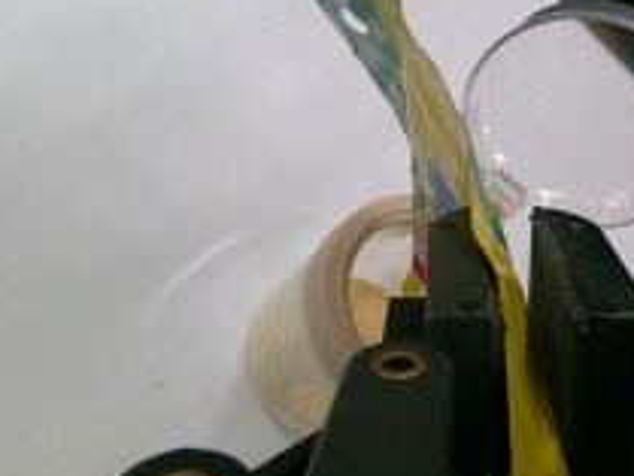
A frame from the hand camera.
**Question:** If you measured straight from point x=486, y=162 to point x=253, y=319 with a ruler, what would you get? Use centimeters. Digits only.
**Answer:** 13

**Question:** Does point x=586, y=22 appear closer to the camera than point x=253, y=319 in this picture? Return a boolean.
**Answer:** true

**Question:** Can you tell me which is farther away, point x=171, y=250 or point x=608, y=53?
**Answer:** point x=171, y=250

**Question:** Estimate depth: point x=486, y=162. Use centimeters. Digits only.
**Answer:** 23

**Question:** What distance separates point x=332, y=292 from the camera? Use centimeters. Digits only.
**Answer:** 22

